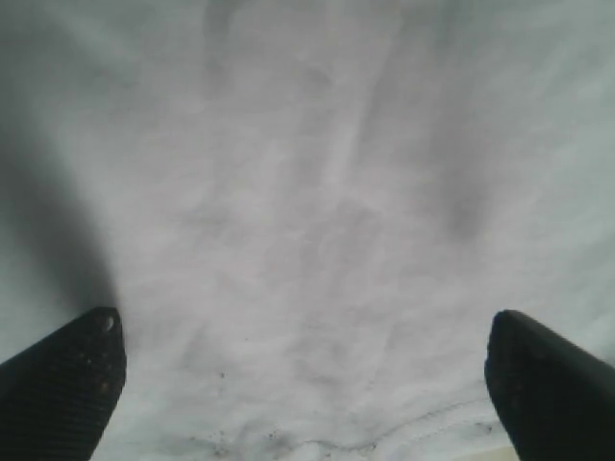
Say which is nearer to the lens: point x=357, y=292 or point x=413, y=446. Reply in plain English. -> Pretty sure it's point x=357, y=292.
So how far is point x=413, y=446 from point x=296, y=179? (in cm) Reply in plain English. -> The distance is about 10.0 centimetres.
Verify: point x=381, y=376 has smaller depth from the camera than point x=296, y=179. (yes/no) -> no
Is point x=83, y=327 less than 5 centimetres out from the lens? (yes/no) -> no
Using depth, how far is point x=83, y=327 from point x=407, y=15? (in cm) Reply in plain English. -> Around 10.2 centimetres, point to point.
Find the distance between point x=407, y=15 and the camera. (in cm) Reply in plain English. -> Estimated at 11.5 centimetres.
Could you estimate how far point x=434, y=206 is from the camera? (in cm) Reply in plain English. -> I'd say 13.1 centimetres.
